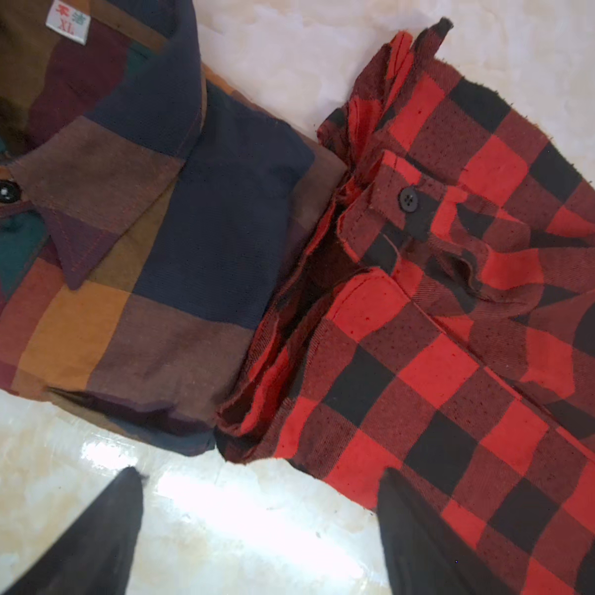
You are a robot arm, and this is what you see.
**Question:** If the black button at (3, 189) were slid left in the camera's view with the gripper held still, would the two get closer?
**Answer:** no

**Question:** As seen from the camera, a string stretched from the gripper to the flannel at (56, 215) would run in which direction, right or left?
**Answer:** left

